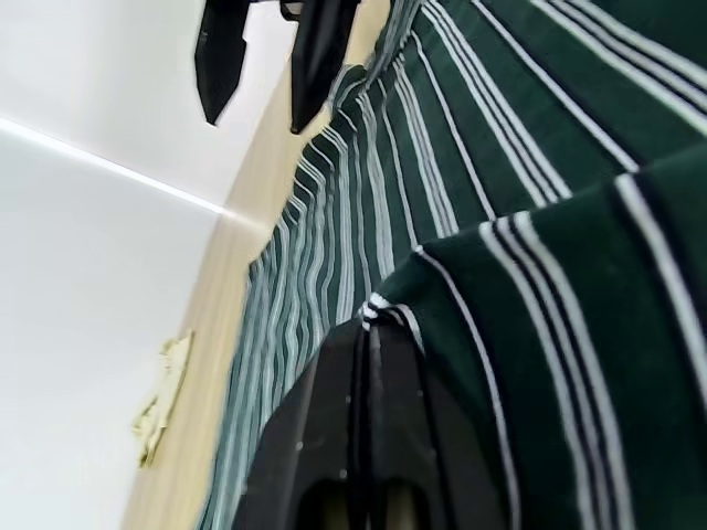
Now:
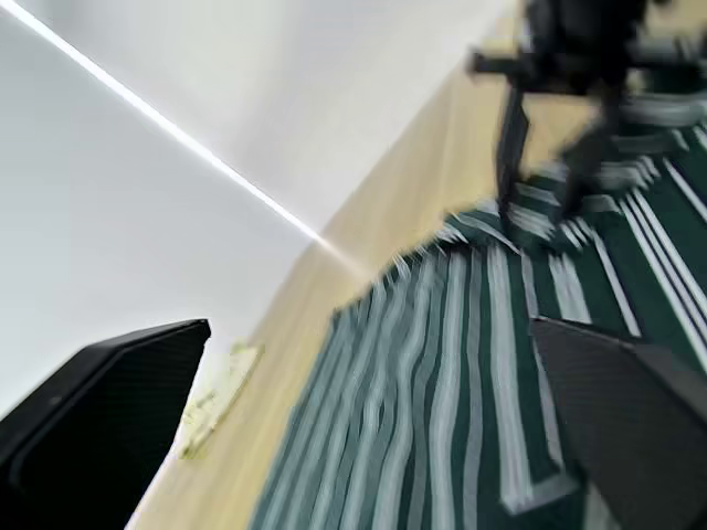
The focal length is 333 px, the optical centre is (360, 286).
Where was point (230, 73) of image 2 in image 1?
[74, 49]
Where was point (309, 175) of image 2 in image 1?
[201, 146]
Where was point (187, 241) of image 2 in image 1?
[84, 250]
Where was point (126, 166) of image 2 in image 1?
out of view
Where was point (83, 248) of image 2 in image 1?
out of view
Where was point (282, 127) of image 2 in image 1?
[153, 98]
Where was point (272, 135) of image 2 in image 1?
[144, 110]
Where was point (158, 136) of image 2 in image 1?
[11, 142]
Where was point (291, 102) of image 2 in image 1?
[154, 67]
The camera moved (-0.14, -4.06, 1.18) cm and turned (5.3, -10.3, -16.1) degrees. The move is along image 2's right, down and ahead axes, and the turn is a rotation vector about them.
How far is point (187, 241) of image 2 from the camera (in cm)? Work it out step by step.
In image 1: (84, 250)
Lens distortion: small
With the camera's turn undone = (84, 250) rotated by (-5.3, 10.3, 16.1) degrees = (188, 225)
Parallax in y = 225 - 241 = -16 px
Pixels from centre = 225 - 286 = -61 px
Depth = (focal length * move down - pixels from centre * move ahead) / parallax = (333 * (-4.06) - (-61) * 1.18) / (-16) = (-1351.98 - (-71.98)) / (-16) = -1280 / (-16) = 80.0 cm
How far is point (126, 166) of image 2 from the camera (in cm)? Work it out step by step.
In image 1: out of view, so can't triangulate
Estimated depth: about 78.9 cm
